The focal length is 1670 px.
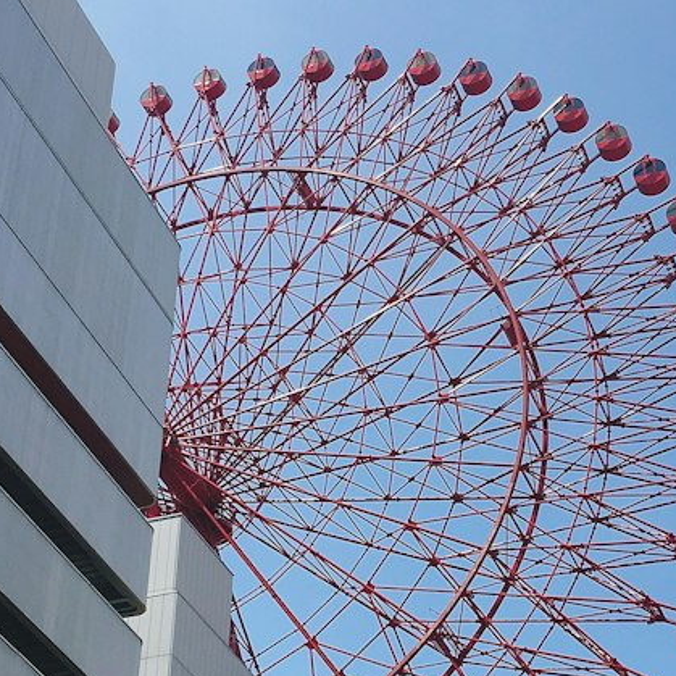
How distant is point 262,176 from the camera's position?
2165 inches

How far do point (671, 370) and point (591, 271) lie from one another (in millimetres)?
3974

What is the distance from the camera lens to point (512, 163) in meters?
54.0

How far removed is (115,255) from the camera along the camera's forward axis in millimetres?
41997

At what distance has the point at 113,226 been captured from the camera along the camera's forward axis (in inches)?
1668

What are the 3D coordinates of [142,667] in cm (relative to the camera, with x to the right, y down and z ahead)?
(-568, 957, 4837)

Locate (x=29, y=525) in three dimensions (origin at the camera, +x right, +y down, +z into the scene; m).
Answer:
(-6.37, 3.88, 34.77)

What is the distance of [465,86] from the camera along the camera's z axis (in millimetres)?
54528

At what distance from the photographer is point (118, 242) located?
139 ft

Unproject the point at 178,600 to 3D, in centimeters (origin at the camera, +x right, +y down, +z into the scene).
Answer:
(-477, 785, 4974)

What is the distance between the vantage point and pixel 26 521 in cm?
3469

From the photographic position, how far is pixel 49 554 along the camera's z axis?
116ft

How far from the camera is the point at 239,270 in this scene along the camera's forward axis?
178ft
